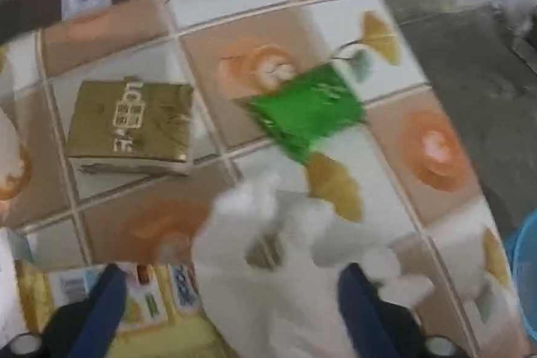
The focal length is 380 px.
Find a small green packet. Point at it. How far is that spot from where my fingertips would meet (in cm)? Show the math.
Where the fingertips would meet: at (225, 277), depth ~ 13.1 cm
Small green packet: at (317, 105), depth ~ 23.0 cm
Forward = object depth - fingertip depth = 23.0 - 13.1 = 9.9 cm
Right of the fingertips ~ 5.8 cm
Down from the fingertips ~ -8.2 cm
Straight-line distance = sqrt(forward**2 + right**2 + down**2) = sqrt(9.9**2 + 5.8**2 + (-8.2)**2) = 14.1 cm
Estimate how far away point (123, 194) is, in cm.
22.3
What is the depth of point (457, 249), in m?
0.217
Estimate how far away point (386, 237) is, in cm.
21.8
